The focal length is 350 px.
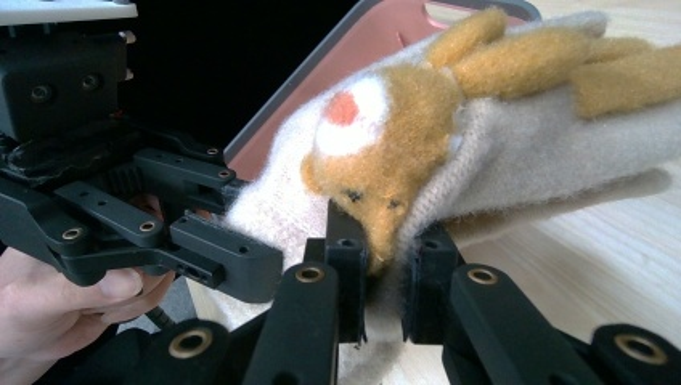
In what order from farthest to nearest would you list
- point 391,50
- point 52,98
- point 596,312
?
point 391,50 > point 596,312 > point 52,98

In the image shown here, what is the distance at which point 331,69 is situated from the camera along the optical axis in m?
0.356

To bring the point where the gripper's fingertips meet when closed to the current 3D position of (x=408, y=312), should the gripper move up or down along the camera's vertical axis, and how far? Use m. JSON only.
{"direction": "down", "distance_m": 0.022}

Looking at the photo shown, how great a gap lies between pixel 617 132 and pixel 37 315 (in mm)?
230

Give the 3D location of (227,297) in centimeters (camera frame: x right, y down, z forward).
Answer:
(-4.5, 4.2, 13.9)

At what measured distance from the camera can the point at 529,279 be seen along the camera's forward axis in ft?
0.753

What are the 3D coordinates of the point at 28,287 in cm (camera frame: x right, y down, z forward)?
(-13.8, 4.2, 15.4)

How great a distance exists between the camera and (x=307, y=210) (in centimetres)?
10.1

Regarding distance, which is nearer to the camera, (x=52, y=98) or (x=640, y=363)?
(x=640, y=363)

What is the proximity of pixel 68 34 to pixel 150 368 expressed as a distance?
0.165 m

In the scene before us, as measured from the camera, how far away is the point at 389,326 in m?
0.087

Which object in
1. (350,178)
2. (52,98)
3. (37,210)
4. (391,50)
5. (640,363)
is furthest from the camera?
(391,50)

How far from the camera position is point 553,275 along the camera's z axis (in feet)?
0.733

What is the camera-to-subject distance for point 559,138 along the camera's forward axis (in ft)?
0.289

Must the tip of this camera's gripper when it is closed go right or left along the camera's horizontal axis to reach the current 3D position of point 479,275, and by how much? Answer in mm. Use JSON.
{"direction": "right", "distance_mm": 19}

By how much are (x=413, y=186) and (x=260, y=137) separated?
0.953ft

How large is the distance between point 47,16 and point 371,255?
15.9 centimetres

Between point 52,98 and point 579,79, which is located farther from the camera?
point 52,98

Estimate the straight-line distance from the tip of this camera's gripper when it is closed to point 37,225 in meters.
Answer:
0.112

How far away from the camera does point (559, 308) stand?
213 mm

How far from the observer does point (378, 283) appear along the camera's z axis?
86 mm

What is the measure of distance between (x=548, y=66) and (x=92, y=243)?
0.145m

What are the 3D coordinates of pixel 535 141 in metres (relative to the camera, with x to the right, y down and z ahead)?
(0.049, -0.013, 0.086)

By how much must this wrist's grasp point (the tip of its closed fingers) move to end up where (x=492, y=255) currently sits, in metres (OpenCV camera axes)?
(0.100, 0.039, 0.138)

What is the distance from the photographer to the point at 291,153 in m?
0.107

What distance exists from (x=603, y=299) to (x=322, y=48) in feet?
0.983

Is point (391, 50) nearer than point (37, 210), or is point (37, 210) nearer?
point (37, 210)
